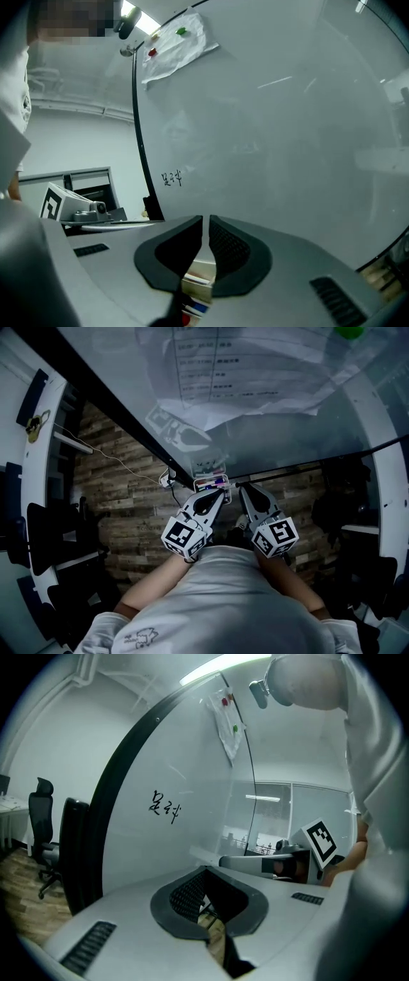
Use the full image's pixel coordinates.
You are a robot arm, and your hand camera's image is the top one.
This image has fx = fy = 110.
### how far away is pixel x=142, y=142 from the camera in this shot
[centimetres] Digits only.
22.8

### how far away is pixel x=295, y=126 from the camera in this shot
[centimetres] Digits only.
11.0

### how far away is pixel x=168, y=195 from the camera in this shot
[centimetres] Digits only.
20.3

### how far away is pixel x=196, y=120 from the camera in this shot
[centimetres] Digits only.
16.8

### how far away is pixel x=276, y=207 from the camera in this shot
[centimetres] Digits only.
12.5

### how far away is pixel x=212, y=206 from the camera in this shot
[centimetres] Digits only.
16.5

